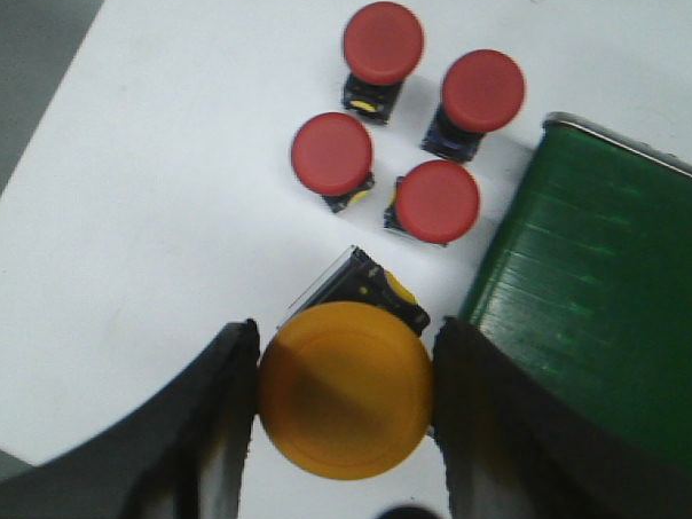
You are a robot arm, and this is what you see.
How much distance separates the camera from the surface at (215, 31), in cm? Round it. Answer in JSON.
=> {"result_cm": 33}
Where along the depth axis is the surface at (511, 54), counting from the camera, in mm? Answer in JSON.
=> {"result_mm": 325}
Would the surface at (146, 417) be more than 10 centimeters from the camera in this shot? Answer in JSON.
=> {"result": false}
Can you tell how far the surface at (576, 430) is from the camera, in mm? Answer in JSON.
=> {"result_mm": 81}
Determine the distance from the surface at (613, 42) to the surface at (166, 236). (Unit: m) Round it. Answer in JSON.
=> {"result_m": 0.28}
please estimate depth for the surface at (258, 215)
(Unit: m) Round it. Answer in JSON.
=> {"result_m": 0.33}
